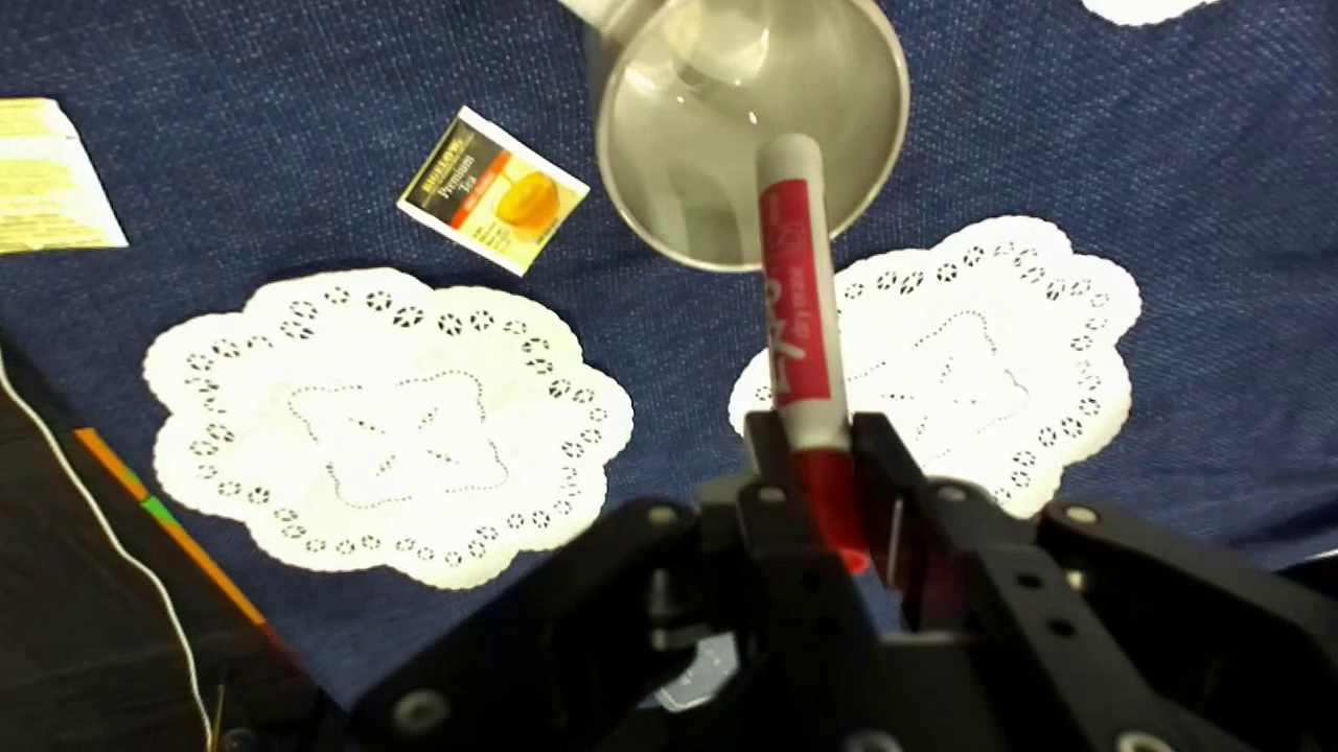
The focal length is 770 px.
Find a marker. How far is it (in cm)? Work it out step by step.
Pixel: (800, 292)
Edge pixels: (771, 360), (838, 352)
Size in pixels = sqrt((838 - 771)^2 + (360 - 352)^2) = 67 px
True size: about 1.5 cm
Distance = focal length * true size / size in pixels = 770 * 1.5 / 67 = 17.2 cm
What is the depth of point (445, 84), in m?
0.303
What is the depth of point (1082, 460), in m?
0.538
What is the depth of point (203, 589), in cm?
159.3
